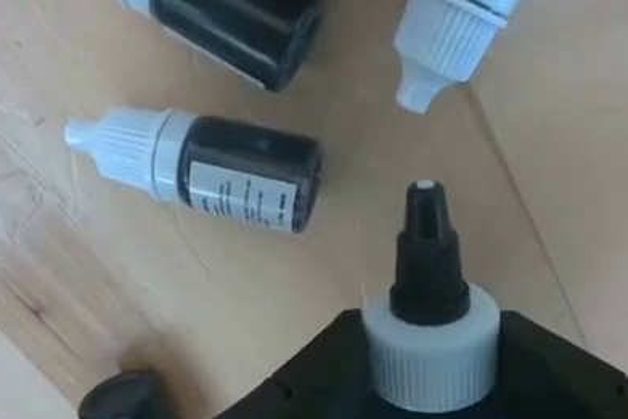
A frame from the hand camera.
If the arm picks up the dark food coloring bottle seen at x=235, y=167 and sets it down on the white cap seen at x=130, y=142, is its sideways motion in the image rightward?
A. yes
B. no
B

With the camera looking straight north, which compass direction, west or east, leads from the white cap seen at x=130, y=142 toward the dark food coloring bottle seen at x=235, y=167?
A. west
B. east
B

